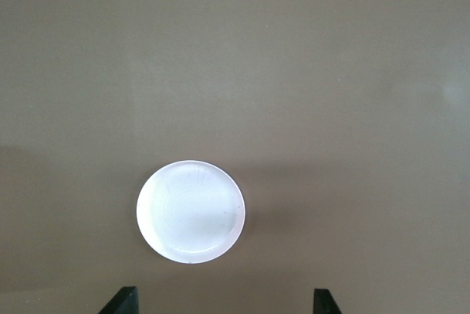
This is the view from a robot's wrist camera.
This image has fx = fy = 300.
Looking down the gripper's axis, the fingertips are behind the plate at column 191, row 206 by 368 mm.
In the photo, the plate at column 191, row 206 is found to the left of the gripper.
